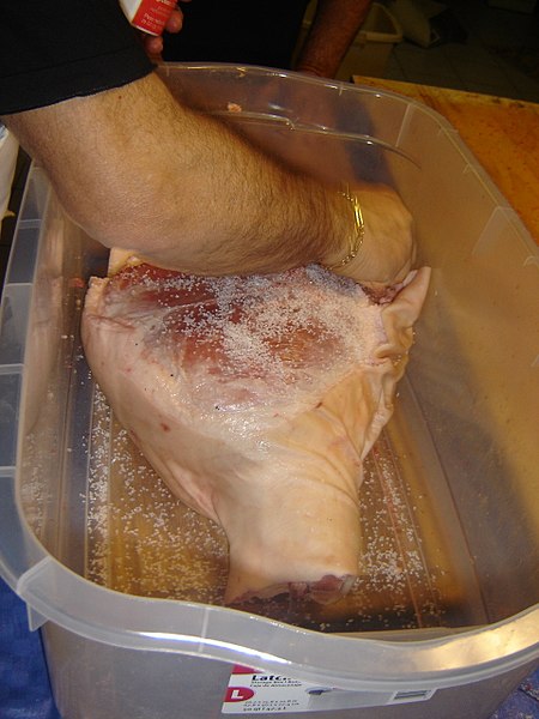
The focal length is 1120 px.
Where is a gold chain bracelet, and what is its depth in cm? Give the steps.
Location: (356, 229)
Edge pixels: (346, 264), (349, 187)
Apparent span = √((349 - 346)² + (264 - 187)²) = 77 px
Physical span ≈ 7.3 cm
Depth = focal length · physical span / apparent span = 1120 · 7.3 / 77 = 106.2 cm
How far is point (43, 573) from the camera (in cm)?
76.9
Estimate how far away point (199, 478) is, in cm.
98.7
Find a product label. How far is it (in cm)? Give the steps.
Location: (301, 694)
Edge pixels: (226, 692), (428, 699)
Apparent span = √((428 - 226)² + (699 - 692)²) = 202 px
Physical span ≈ 14.8 cm
Depth = focal length · physical span / apparent span = 1120 · 14.8 / 202 = 82.1 cm
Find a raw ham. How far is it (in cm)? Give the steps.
Location: (255, 406)
Edge pixels: (140, 263), (358, 572)
Apparent span = √((358 - 140)² + (572 - 263)²) = 378 px
Physical span ≈ 33.4 cm
Depth = focal length · physical span / apparent span = 1120 · 33.4 / 378 = 99.0 cm
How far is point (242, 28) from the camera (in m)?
1.419
